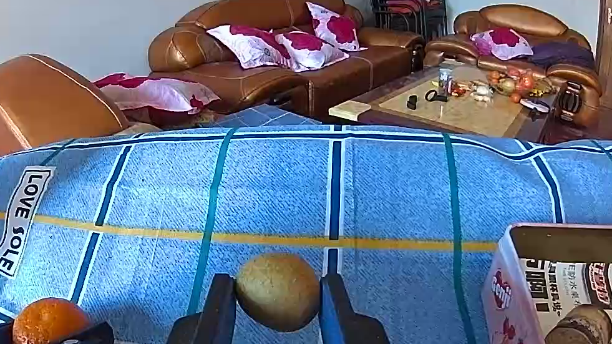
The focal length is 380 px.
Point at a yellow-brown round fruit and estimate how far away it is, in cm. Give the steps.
Pixel: (277, 284)
Edges: (277, 253), (277, 330)
Span in pixels = 330 − 253 = 77 px
True span ≈ 2.4 cm
Depth = focal length × true span / span in pixels = 380 × 2.4 / 77 = 11.8 cm
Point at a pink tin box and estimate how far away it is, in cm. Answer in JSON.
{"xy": [510, 306], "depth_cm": 15.5}
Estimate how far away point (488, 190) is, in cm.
22.9
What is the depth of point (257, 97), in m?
1.843
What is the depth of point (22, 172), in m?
0.281
